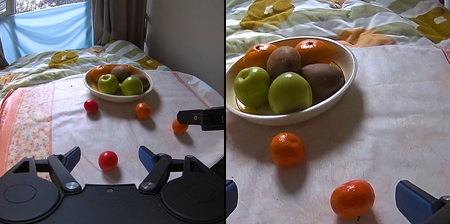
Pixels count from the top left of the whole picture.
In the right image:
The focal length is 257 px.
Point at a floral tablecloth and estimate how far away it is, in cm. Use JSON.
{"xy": [431, 123], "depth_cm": 29.6}
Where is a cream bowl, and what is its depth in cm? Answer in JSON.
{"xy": [347, 82], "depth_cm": 31.8}
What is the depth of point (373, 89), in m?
0.36
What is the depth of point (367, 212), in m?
0.23
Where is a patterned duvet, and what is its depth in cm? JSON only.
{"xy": [311, 10], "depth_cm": 91.2}
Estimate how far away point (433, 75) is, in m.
0.36
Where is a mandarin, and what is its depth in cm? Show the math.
Position in the image: (287, 148)
Opposite edges: (269, 150), (305, 150)
Size in the image = 305 − 269 = 36 px
Physical size ≈ 3.9 cm
Depth = focal length × physical size ÷ size in the image = 257 × 3.9 ÷ 36 = 27.8 cm
